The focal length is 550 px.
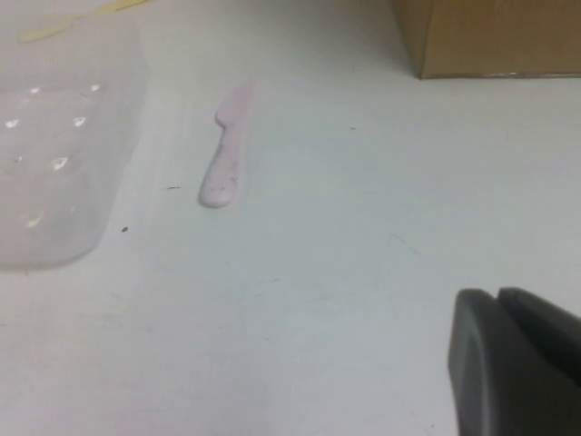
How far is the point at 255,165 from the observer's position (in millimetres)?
378

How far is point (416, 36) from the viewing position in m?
0.47

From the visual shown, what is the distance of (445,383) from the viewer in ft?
0.81

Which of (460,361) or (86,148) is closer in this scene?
(460,361)

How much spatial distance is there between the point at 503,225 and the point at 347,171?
104 millimetres

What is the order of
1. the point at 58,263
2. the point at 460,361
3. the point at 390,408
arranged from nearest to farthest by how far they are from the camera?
the point at 460,361
the point at 390,408
the point at 58,263

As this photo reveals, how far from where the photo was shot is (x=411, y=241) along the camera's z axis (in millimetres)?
315

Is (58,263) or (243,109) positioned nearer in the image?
(58,263)

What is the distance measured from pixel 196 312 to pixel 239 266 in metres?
0.04

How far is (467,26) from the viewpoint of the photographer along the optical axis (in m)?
0.43

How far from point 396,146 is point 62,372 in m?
0.26

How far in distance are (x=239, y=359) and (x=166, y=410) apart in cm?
3.9

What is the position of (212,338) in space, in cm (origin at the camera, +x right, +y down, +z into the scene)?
(-3.5, 5.6, 27.1)

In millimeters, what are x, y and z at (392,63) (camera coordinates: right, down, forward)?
(96, -141, 483)

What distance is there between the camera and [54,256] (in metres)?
0.32

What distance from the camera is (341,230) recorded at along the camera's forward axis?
32.5 centimetres

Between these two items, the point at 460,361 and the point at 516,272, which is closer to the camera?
the point at 460,361

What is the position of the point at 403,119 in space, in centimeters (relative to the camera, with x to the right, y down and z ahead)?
(9.1, -7.9, 41.4)

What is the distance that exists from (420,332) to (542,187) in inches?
5.70

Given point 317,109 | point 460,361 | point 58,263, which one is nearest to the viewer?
point 460,361

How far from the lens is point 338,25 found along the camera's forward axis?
1.794 feet

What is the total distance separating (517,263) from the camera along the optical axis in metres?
0.30

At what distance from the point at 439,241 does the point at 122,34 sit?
393 millimetres
